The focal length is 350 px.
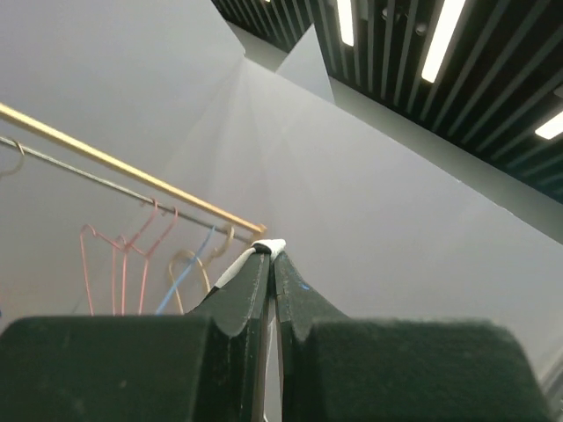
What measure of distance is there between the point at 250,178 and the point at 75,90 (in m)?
0.452

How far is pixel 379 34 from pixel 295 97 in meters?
2.848

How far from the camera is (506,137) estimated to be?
10.494ft

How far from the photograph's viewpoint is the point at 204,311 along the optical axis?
0.081 meters

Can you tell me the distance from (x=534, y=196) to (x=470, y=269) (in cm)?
350.4

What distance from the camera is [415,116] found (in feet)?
12.670

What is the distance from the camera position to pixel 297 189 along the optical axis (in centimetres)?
90.2

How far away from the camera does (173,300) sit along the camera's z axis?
943 mm

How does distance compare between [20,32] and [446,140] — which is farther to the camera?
[446,140]

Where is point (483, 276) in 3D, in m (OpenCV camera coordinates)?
(0.454, 0.135, 0.742)

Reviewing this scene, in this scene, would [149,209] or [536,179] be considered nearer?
[149,209]

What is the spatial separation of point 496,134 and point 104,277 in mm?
3514

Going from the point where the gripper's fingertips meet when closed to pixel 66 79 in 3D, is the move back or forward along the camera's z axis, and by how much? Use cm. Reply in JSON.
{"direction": "forward", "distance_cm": 52.4}

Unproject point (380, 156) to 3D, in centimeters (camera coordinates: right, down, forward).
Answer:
(26.5, -14.3, 86.2)

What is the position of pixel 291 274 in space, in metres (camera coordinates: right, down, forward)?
(0.005, 0.019, 0.109)

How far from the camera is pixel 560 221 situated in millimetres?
3351

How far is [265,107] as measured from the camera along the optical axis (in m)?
0.988

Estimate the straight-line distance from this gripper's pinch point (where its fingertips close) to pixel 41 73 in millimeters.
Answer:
704

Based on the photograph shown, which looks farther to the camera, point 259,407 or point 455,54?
point 455,54

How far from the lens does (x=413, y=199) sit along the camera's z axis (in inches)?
32.18

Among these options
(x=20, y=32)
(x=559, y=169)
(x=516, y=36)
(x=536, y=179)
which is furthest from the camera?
(x=536, y=179)

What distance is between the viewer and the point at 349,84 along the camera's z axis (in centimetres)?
415.8

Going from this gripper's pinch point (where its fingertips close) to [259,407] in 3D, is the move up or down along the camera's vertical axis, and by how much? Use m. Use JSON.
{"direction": "down", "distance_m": 0.025}

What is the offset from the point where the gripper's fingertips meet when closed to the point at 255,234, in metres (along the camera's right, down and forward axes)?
(-0.047, 0.033, 0.727)

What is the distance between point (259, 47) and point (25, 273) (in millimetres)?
4524

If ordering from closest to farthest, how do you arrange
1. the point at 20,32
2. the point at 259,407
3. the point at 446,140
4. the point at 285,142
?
the point at 259,407
the point at 20,32
the point at 285,142
the point at 446,140

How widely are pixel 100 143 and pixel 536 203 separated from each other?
13.225 ft
